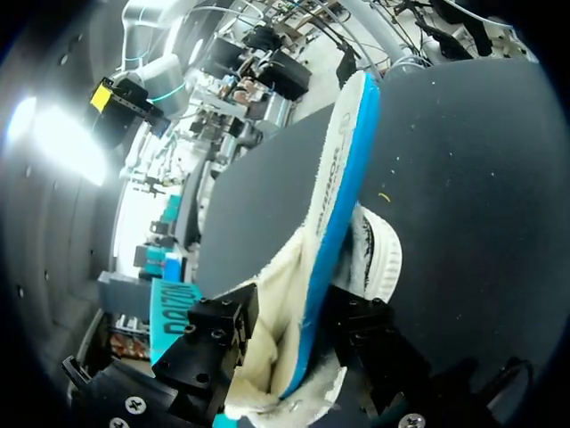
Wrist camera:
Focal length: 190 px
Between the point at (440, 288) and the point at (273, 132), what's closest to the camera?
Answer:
the point at (440, 288)
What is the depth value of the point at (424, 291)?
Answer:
4.0 inches
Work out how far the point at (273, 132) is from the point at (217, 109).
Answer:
28.8 inches
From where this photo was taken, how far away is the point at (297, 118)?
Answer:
70.6 inches
